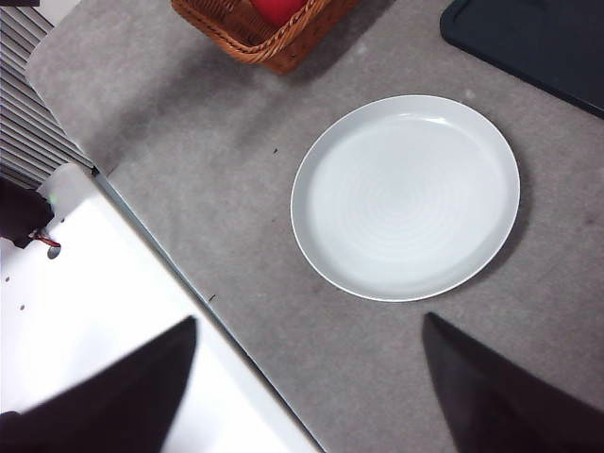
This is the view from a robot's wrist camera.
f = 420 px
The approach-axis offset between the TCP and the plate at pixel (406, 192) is 24.6 centimeters.
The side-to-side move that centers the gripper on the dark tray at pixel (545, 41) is 20.3 centimeters right.
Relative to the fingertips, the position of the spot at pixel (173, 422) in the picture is lower.
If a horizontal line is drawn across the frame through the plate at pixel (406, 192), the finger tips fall below it.
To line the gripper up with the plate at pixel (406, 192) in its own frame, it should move 8.3 centimeters right and 3.4 centimeters down.
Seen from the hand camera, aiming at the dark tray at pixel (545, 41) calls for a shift up.
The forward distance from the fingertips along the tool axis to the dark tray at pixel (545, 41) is 29.5 centimeters.
